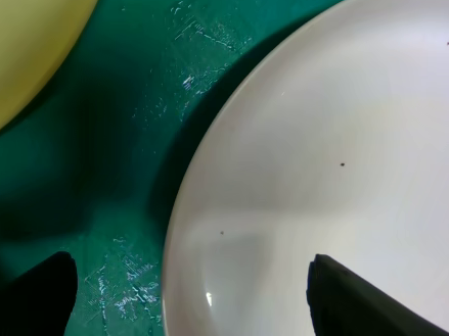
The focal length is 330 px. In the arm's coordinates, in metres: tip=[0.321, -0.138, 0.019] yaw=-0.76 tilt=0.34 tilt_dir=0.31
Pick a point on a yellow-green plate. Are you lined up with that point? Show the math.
Yellow-green plate: pixel (12, 12)
Spot straight below the gripper: (182, 248)
Gap right in the image ≈ -0.047 m
Gap up in the image ≈ 0.071 m
Image right, in the arm's axes = (cos(yaw), sin(yaw)) = (cos(-0.76), sin(-0.76)) = (0.725, -0.689)
Image up, in the arm's axes = (-sin(yaw), cos(yaw)) = (0.689, 0.725)
Move = gap right * image right + gap up * image up = -0.047 * (0.725, -0.689) + 0.071 * (0.689, 0.725) = (0.015, 0.084) m
Goal = tip + move = (0.321, -0.138) + (0.015, 0.084) = (0.336, -0.054) m
Length of the move = sqrt(0.015^2 + 0.084^2) = 0.085 m
Lined up (within 0.02 m)? 0.085 >= 0.02, so no
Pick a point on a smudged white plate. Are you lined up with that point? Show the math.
Smudged white plate: pixel (356, 152)
Spot straight below the gripper: (182, 248)
Gap right in the image ≈ 0.064 m
Gap up in the image ≈ 0.029 m
Image right, in the arm's axes = (cos(yaw), sin(yaw)) = (cos(-0.76), sin(-0.76)) = (0.725, -0.689)
Image up, in the arm's axes = (-sin(yaw), cos(yaw)) = (0.689, 0.725)
Move = gap right * image right + gap up * image up = 0.064 * (0.725, -0.689) + 0.029 * (0.689, 0.725) = (0.066, -0.023) m
Goal = tip + move = (0.321, -0.138) + (0.066, -0.023) = (0.387, -0.161) m
Length of the move = sqrt(0.066^2 + (-0.023)^2) = 0.070 m
Lined up (within 0.02 m)? 0.070 >= 0.02, so no
